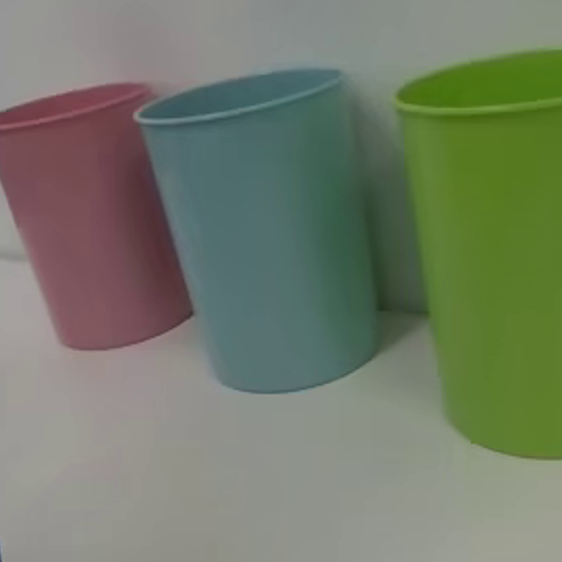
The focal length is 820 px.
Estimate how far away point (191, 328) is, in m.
0.77
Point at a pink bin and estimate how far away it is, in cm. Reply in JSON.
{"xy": [81, 189], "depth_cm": 67.9}
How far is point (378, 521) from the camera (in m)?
0.48
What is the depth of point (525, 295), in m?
0.44
